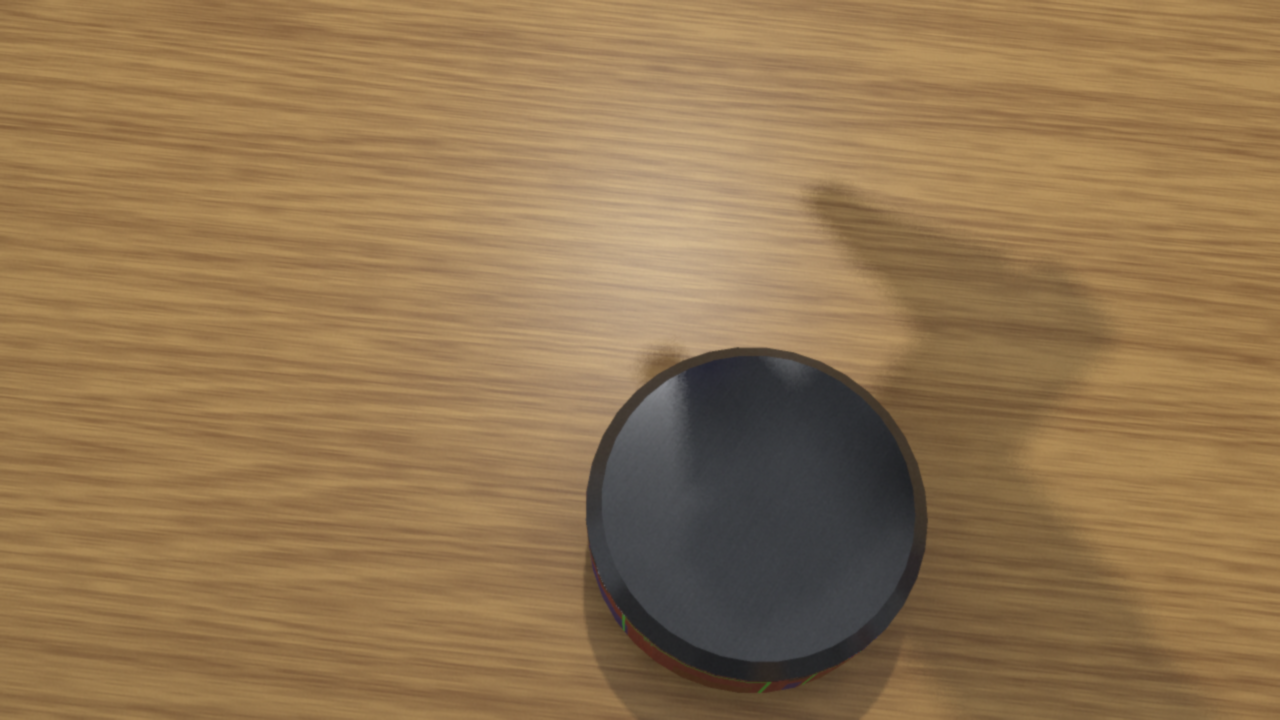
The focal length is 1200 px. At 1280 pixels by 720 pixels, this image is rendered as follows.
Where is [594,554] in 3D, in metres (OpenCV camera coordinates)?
(-0.011, 0.047, 0.293)

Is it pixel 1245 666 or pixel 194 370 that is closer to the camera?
pixel 1245 666

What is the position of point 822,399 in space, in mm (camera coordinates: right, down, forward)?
(46, 10, 305)

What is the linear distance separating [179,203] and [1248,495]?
1.050 ft

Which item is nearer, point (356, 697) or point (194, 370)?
point (356, 697)

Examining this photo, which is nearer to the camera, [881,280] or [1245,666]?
[1245,666]

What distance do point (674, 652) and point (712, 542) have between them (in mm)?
28

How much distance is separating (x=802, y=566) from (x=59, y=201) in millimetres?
246

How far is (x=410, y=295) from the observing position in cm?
35.2

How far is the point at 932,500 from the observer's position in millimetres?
331

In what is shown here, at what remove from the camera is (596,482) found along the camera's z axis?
29.8 centimetres

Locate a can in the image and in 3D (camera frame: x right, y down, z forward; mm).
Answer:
[754,519], at (28, 39, 293)

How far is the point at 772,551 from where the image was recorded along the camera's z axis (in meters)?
0.290

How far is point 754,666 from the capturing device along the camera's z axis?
281mm

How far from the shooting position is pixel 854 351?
0.347 meters

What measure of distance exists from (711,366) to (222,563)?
0.142m

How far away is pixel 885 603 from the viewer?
0.286 m

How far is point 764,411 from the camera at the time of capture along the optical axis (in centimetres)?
30.3
